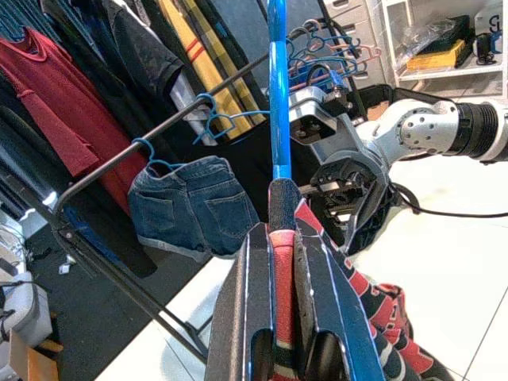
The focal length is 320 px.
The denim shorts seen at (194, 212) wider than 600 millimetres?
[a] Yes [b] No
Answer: b
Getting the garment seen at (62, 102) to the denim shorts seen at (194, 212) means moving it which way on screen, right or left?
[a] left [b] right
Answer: b
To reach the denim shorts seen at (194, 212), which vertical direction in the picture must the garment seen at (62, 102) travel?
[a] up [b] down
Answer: b
